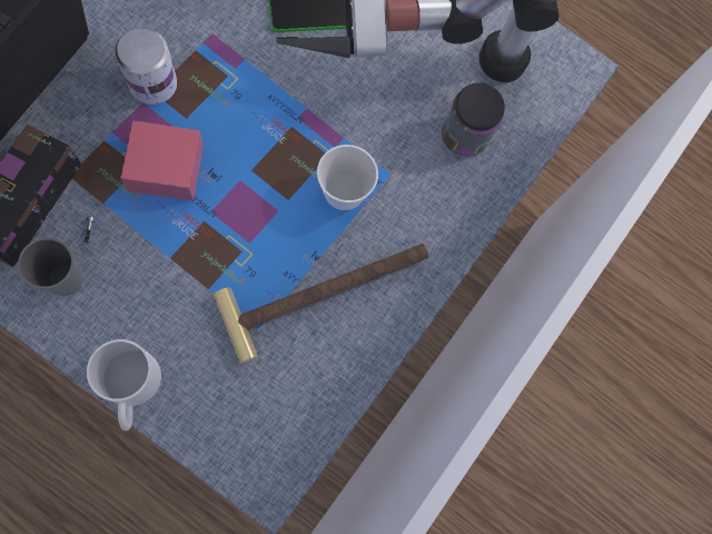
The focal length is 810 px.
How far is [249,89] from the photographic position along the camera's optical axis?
1.30 m

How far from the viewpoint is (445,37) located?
1.22m

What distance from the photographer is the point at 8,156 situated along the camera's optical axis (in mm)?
1166

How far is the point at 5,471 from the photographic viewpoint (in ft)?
6.06

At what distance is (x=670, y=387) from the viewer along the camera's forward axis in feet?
6.61

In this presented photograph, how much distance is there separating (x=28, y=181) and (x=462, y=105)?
2.072 feet

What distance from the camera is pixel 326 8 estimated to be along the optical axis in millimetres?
1338

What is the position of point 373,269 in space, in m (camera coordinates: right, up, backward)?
(0.026, -0.004, -1.219)

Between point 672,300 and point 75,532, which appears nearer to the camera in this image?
point 75,532

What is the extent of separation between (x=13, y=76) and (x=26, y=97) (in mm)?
89

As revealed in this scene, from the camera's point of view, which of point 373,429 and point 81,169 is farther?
point 373,429

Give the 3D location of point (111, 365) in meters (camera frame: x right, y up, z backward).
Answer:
(-0.349, -0.141, -1.176)

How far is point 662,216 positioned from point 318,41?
1302mm

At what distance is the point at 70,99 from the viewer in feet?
4.17

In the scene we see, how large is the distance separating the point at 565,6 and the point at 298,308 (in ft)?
4.88

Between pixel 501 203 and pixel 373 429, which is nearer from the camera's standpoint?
pixel 501 203

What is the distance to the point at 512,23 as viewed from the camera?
121.3cm

